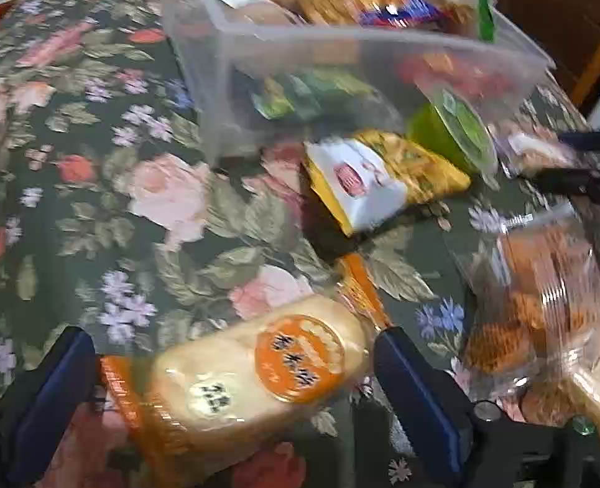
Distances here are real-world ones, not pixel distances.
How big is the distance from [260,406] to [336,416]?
0.041 metres

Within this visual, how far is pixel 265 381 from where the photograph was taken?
10.9cm

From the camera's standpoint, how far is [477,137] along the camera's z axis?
189mm

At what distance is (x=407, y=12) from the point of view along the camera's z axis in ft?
0.692

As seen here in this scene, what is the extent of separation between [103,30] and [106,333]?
230 mm

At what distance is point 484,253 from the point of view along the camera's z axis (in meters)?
0.184

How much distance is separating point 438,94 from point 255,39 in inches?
4.25

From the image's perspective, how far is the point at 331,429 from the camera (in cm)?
12.9

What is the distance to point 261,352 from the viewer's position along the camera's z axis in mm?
114

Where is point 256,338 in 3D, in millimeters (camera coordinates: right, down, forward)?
(-13, 30, 116)

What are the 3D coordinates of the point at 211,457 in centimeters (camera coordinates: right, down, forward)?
(-2.6, 6.9, 10.7)

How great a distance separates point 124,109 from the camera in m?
0.183

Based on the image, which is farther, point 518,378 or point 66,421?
point 518,378

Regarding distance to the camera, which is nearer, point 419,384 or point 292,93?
point 419,384

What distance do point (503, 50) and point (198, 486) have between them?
268mm

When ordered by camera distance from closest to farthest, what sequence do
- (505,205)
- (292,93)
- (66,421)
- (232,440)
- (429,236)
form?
(66,421)
(232,440)
(292,93)
(429,236)
(505,205)

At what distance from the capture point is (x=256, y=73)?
14.2 centimetres

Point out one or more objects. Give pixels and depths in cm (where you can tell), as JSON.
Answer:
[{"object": "worktop", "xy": [61, 211], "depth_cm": 14.5}, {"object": "clear plastic bin", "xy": [333, 35]}, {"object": "rice cracker pack", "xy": [252, 373], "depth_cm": 11.0}]
